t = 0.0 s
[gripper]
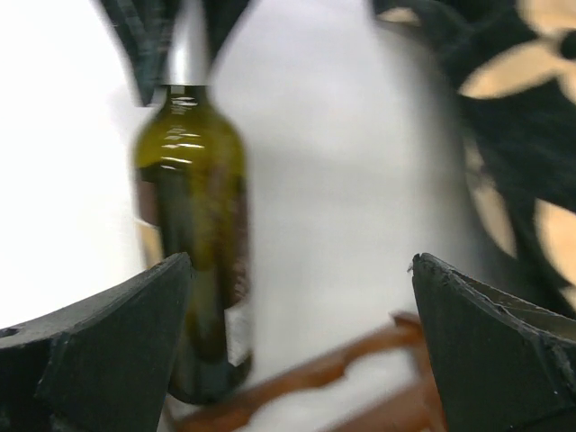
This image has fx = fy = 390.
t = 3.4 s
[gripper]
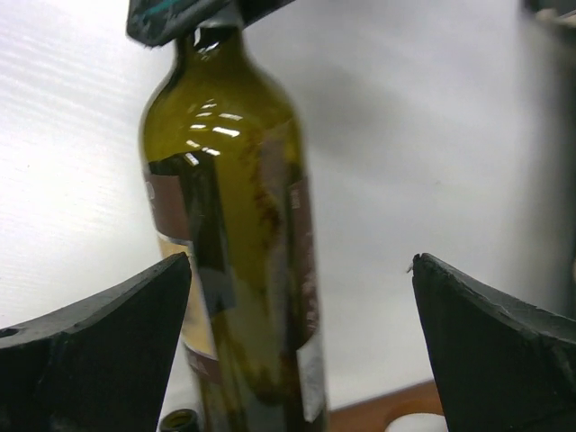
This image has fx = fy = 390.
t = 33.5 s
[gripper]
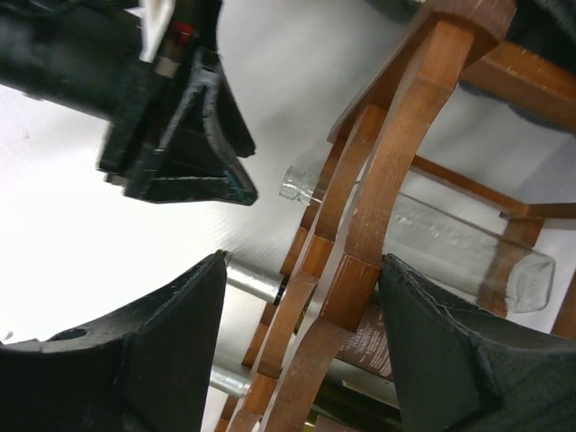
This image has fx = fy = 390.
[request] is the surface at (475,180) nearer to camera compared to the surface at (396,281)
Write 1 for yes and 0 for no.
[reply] 0
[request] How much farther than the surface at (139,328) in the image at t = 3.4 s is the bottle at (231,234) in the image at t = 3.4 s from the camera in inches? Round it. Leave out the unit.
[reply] 2
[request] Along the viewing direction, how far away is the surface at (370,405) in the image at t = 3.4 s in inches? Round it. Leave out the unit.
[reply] 14
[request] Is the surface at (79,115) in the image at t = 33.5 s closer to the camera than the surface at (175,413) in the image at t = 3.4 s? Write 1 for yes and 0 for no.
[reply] 0
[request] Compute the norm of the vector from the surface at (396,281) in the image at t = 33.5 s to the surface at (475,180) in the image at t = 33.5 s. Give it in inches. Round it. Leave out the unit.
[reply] 13
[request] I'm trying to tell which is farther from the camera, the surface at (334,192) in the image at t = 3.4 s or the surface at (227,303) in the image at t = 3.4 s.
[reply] surface at (334,192) in the image at t = 3.4 s
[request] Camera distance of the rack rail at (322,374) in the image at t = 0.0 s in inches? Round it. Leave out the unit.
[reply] 14
